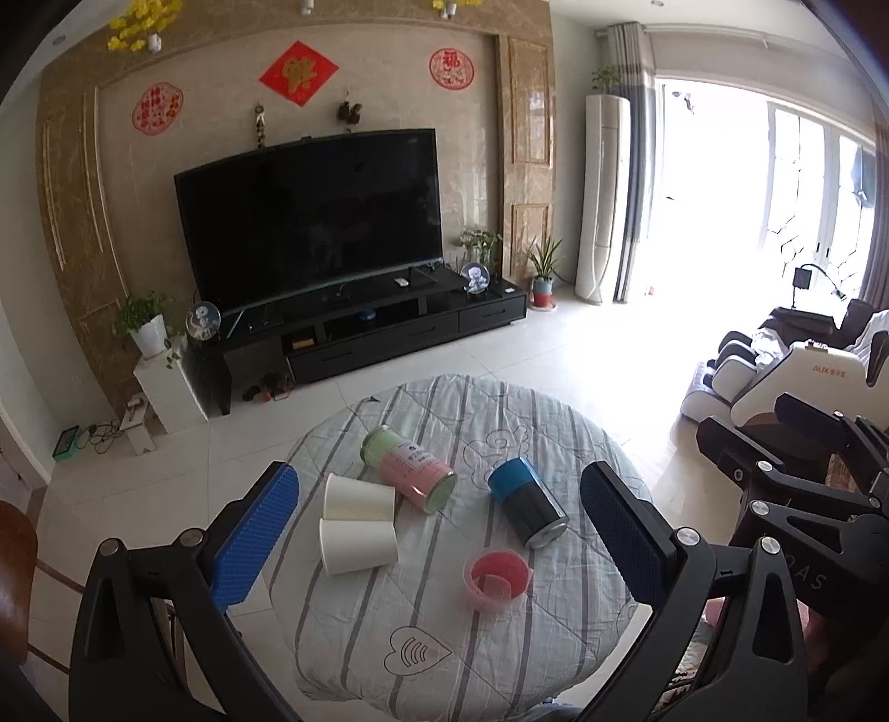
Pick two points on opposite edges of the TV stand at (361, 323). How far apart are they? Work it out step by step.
Real span: about 49.5 cm
Endpoints: (348, 283), (374, 363)
Span in pixels = sqrt((374 - 348)^2 + (363 - 283)^2) = 84 px
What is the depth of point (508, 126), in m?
1.842
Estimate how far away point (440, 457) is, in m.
0.516
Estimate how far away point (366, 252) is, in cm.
184.4
